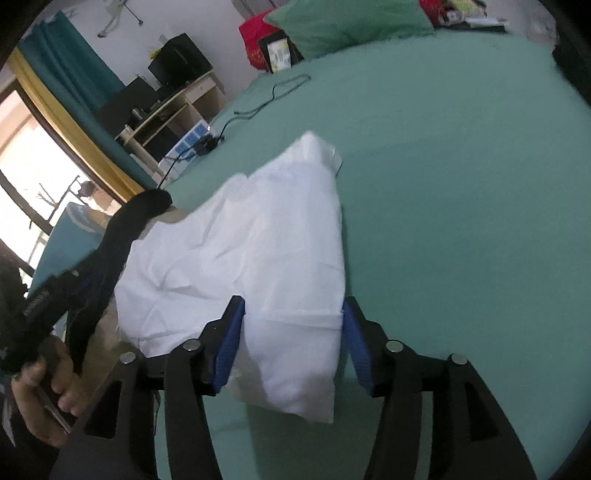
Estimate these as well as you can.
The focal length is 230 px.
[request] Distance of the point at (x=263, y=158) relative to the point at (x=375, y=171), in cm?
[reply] 19.2 centimeters
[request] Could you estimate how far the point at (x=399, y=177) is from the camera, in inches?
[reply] It's roughly 7.3 inches from the lens.
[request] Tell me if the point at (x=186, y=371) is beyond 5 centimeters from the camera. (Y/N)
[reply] Y
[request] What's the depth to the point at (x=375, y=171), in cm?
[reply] The depth is 20.3 centimeters.
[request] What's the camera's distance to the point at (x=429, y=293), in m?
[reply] I'd say 0.123 meters.
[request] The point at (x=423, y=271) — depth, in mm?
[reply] It's roughly 132 millimeters from the lens.
